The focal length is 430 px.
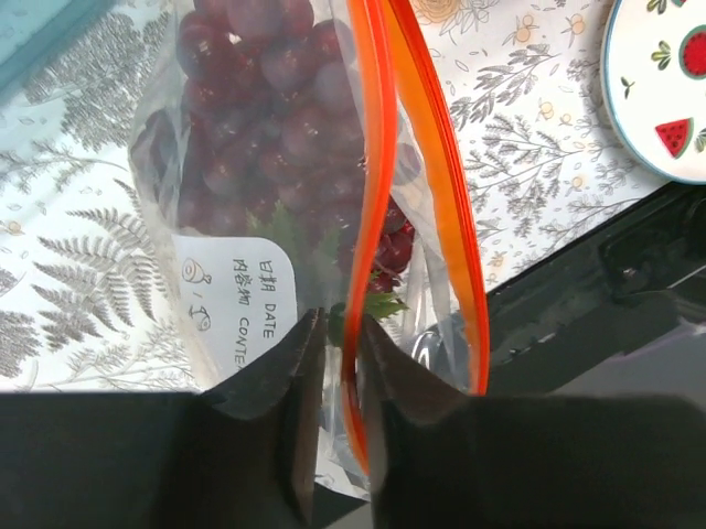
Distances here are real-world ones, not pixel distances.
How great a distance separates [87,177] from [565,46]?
1.266 ft

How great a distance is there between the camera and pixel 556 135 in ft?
1.182

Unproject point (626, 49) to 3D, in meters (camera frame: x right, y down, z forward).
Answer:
(0.227, -0.177, 0.345)

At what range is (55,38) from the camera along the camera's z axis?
0.294 meters

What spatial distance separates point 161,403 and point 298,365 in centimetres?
6.2

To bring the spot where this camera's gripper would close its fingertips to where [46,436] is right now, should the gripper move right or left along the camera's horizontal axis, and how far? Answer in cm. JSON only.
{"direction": "left", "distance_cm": 2.0}

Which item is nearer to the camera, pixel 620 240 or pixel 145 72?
pixel 145 72

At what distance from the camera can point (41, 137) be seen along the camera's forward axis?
30.5 cm

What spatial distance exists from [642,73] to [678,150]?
7.5cm

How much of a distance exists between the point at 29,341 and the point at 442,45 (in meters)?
0.395

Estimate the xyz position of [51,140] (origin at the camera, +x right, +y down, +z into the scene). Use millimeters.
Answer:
(-210, -92, 306)

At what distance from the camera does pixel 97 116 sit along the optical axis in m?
0.308

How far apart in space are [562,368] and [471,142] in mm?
230

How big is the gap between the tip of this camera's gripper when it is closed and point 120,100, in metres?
0.264

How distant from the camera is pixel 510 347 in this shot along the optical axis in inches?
15.57

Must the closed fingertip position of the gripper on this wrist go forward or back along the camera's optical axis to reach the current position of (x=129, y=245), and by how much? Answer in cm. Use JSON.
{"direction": "forward", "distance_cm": 18.0}

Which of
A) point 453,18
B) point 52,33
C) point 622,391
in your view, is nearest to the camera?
point 52,33

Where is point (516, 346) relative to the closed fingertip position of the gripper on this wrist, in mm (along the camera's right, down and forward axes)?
(160, 54, 247)

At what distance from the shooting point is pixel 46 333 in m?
0.333

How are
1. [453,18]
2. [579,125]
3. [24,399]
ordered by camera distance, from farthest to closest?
[579,125] → [453,18] → [24,399]

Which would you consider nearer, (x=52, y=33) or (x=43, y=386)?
(x=52, y=33)

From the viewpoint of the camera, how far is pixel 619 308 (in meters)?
0.404

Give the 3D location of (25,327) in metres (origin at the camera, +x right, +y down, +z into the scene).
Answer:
(-0.246, 0.046, 0.330)

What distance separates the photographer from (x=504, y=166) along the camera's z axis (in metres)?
0.360

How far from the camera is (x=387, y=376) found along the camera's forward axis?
8.8cm

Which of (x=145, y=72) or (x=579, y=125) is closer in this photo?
(x=145, y=72)

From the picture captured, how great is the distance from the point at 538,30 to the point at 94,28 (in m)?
0.332
